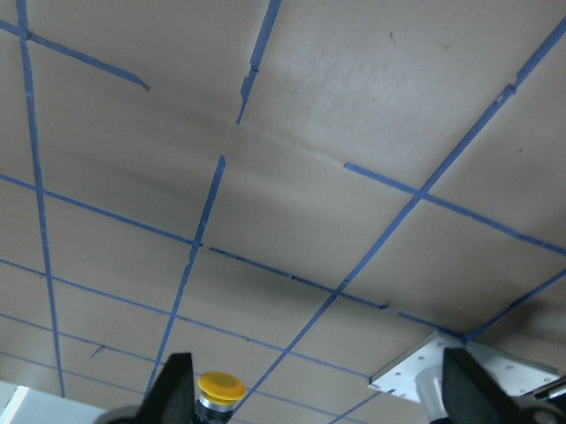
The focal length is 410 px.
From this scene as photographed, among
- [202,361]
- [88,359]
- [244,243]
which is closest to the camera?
[244,243]

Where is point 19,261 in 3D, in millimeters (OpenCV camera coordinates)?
(-484, 93, 736)

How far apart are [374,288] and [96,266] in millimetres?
475

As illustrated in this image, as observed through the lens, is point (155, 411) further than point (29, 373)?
No

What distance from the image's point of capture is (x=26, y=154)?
1.795 feet

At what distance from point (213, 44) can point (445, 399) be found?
373mm

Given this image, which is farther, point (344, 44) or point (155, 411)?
point (344, 44)

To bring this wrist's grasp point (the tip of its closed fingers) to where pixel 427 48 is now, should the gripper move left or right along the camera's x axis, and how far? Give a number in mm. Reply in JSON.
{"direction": "right", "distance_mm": 119}

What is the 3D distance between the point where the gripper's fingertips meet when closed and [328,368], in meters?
0.753

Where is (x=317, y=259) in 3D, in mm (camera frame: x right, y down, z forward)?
(44, 75, 615)

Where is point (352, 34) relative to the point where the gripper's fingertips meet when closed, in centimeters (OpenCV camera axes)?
(4.9, -22.3, 22.1)

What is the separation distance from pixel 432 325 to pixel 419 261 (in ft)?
0.564

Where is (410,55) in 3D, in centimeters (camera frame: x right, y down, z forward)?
(11.6, -14.6, 38.7)

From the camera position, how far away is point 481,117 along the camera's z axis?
421 millimetres

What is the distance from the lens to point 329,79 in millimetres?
415

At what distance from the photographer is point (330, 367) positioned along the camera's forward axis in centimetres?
85.0

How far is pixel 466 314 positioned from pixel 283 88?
0.477 metres

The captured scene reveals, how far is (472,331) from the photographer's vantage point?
27.16 inches

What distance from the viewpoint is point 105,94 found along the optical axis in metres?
0.465

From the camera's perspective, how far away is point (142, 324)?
0.836 metres

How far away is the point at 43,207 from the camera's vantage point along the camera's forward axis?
619 mm

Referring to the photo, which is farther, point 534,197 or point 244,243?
point 244,243

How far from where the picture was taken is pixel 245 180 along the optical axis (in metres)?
0.526

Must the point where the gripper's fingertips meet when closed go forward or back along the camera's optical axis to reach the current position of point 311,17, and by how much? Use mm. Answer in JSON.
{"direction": "forward", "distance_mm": 216}

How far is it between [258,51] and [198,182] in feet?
0.659

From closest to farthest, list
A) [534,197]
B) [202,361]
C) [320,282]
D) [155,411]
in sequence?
1. [155,411]
2. [534,197]
3. [320,282]
4. [202,361]

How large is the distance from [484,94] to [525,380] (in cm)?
60.0
